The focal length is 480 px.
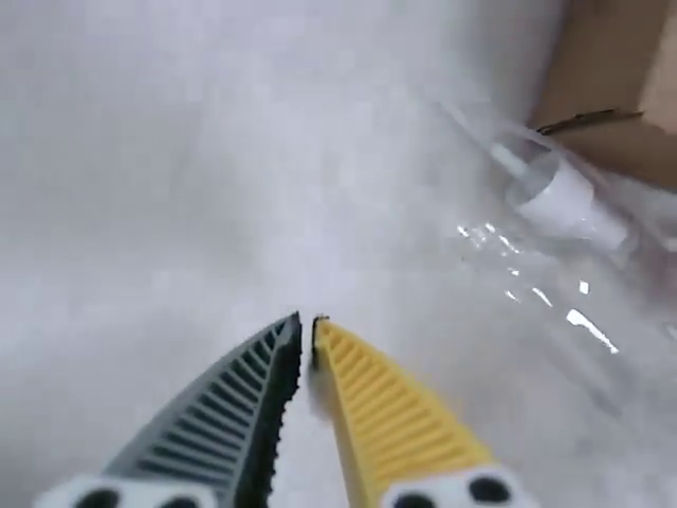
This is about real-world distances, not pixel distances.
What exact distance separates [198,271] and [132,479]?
90 millimetres

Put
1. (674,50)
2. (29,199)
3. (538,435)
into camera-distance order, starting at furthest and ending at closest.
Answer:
(538,435) → (29,199) → (674,50)

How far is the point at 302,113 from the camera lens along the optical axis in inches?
6.30

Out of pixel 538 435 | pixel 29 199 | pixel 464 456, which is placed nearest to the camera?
pixel 464 456

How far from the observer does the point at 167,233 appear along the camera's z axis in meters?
0.157

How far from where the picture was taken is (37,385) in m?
0.155

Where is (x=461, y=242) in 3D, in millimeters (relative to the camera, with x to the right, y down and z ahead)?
(44, -4, 171)

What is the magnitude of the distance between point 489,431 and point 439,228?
0.256ft

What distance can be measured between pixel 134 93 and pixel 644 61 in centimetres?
14.5

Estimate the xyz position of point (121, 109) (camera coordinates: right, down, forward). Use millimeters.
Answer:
(-69, -46, 152)

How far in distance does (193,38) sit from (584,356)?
0.178 metres

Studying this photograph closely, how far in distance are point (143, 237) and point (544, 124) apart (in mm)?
140

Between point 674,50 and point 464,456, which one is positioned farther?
point 674,50

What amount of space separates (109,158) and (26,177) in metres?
0.025

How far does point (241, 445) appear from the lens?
0.085 metres

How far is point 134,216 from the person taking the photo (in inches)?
6.10

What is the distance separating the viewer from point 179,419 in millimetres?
90

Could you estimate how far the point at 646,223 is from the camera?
0.592 ft

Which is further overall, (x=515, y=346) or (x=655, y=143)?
(x=515, y=346)

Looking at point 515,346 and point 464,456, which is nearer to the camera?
point 464,456

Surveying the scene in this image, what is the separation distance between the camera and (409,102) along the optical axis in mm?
165

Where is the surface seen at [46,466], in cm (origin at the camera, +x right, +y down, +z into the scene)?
(-9.7, 7.0, 15.7)

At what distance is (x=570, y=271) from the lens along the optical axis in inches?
6.98
